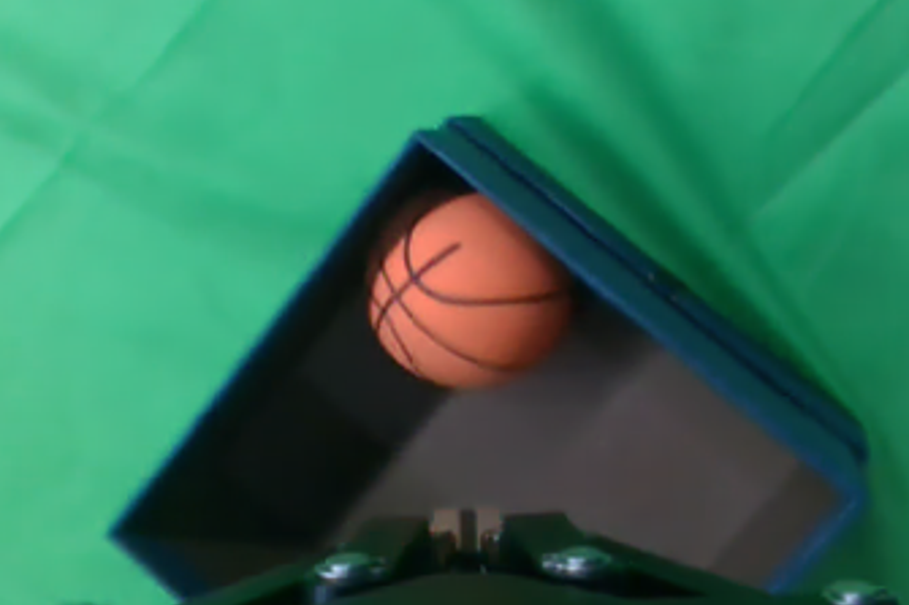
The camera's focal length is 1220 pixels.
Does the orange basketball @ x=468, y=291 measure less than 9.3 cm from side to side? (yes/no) yes
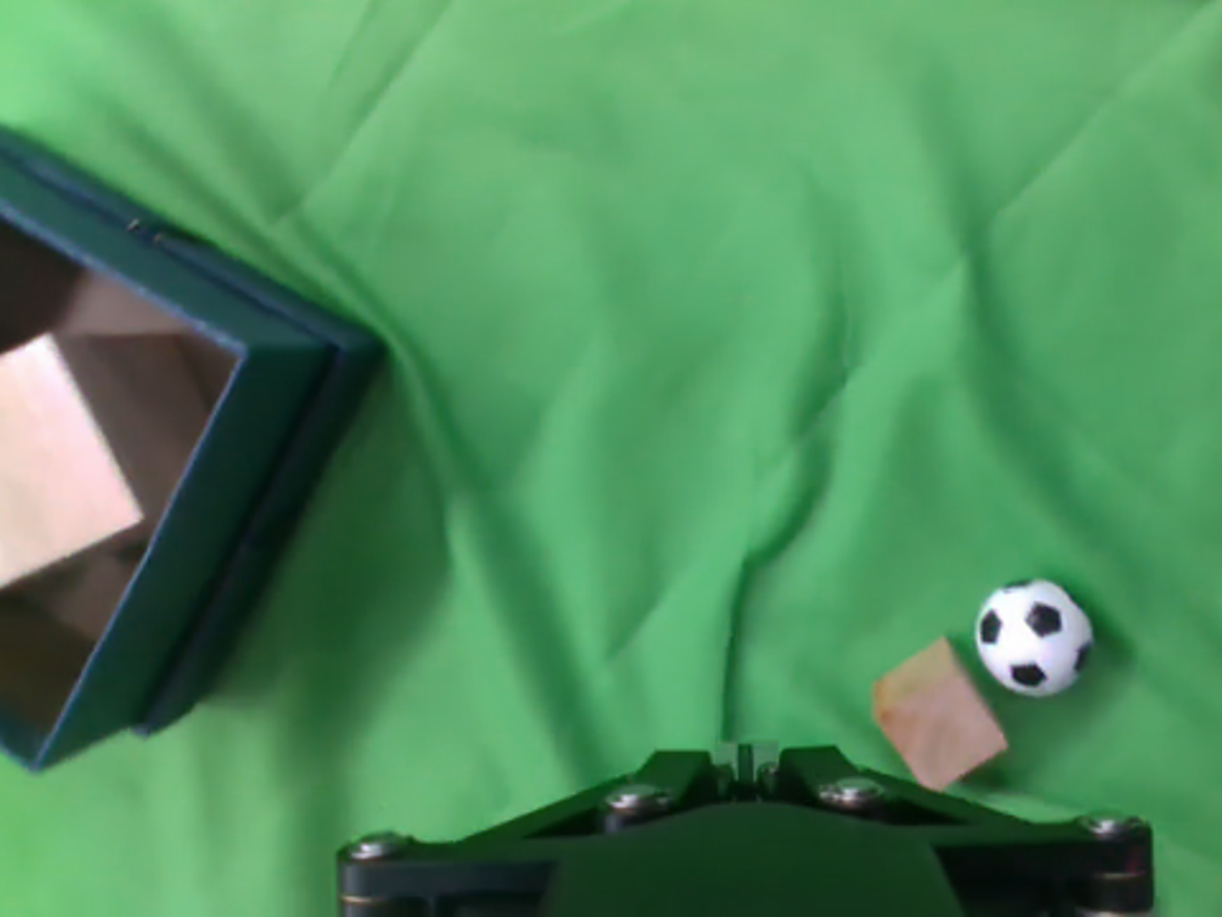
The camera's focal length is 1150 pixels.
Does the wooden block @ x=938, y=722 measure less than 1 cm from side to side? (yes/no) no
